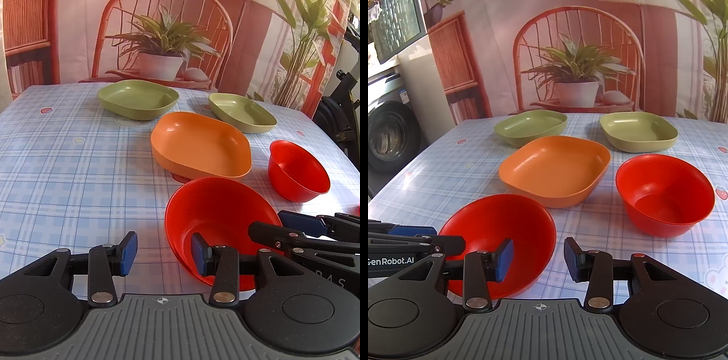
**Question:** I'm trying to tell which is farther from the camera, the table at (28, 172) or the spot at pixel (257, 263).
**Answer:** table at (28, 172)

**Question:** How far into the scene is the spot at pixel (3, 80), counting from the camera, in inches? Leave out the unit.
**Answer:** 27.5

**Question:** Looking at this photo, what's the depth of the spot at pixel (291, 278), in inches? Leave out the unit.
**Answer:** 2.5

